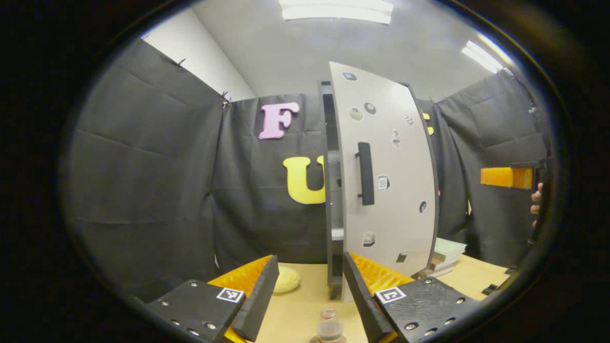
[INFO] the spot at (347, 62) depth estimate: 1.943 metres.
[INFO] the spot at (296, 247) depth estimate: 0.943 metres.
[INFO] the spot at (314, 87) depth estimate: 2.744 metres.
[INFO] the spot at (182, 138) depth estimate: 0.836 metres.
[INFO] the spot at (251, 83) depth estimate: 2.563 metres.
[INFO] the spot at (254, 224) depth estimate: 0.984 metres.
